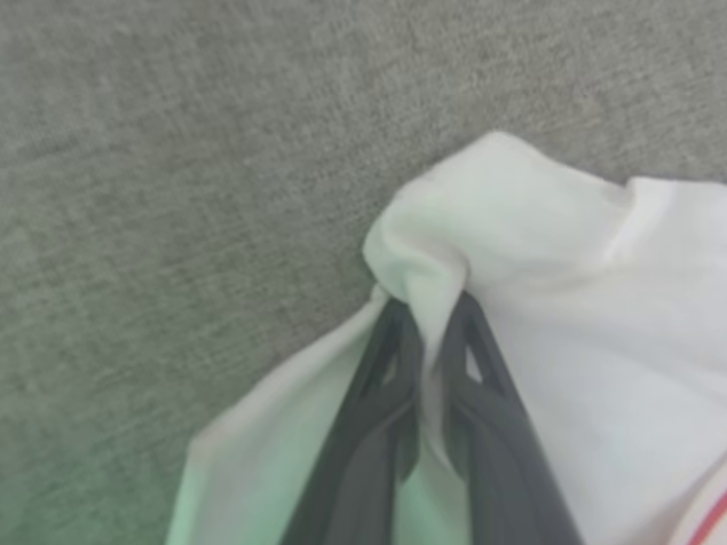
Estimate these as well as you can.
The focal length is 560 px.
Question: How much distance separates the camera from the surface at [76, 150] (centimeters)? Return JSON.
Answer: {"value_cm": 8}

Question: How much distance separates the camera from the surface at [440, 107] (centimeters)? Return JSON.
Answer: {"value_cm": 8}

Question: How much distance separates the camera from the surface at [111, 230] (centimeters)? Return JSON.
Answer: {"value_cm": 8}

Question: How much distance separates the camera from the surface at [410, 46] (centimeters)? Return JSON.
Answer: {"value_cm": 8}

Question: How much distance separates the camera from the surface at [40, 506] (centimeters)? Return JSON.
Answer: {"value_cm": 8}

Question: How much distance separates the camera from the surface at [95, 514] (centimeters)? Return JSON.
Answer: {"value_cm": 8}

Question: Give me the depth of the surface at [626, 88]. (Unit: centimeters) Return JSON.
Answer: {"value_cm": 9}

